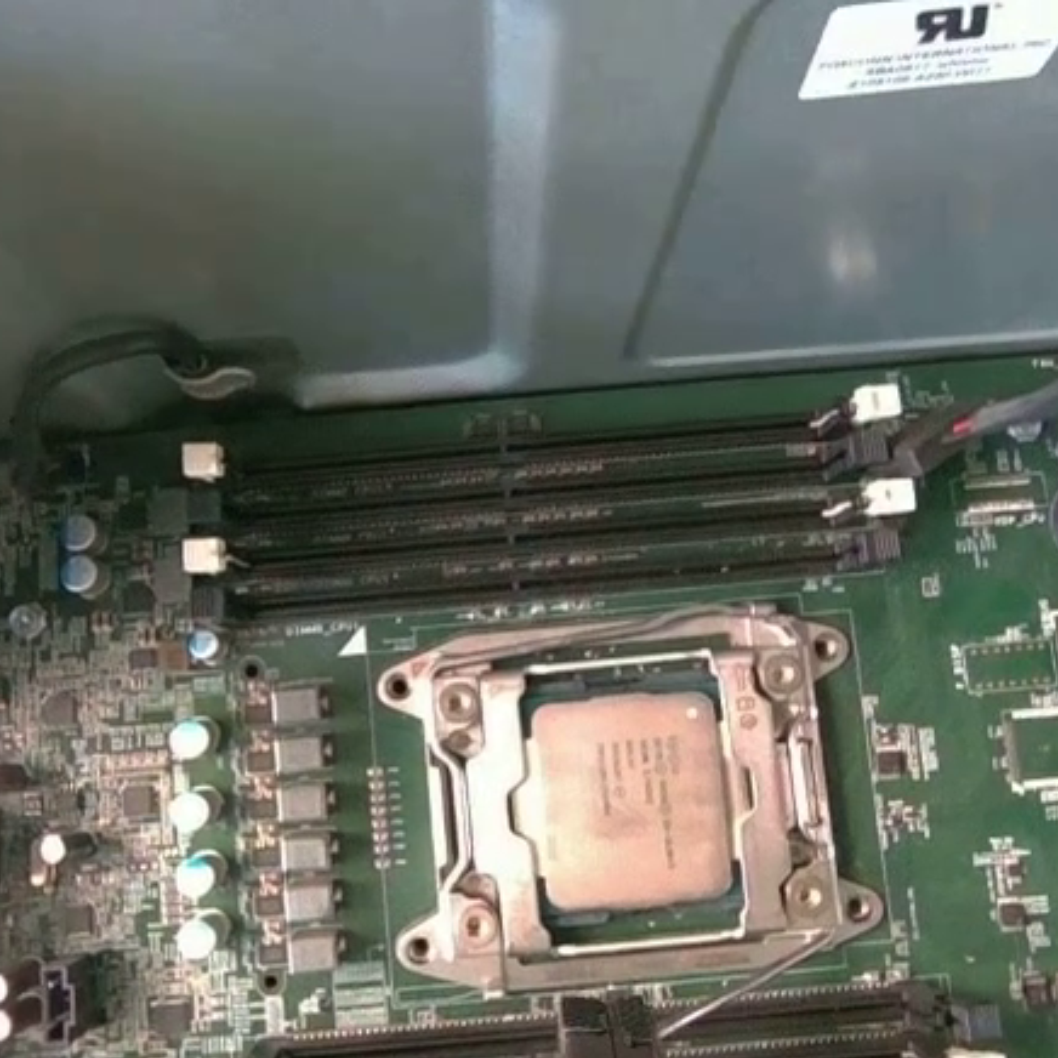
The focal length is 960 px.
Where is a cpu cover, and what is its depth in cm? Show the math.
Pixel: (780, 731)
Endpoints: (429, 820), (825, 780)
Span in the image = sqrt((825 - 429)^2 + (820 - 780)^2) = 398 px
Real span: about 8.4 cm
Distance = focal length * real span / span in the image = 960 * 8.4 / 398 = 20.3 cm
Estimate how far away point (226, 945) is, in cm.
20.4
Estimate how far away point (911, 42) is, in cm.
11.2
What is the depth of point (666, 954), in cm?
20.0
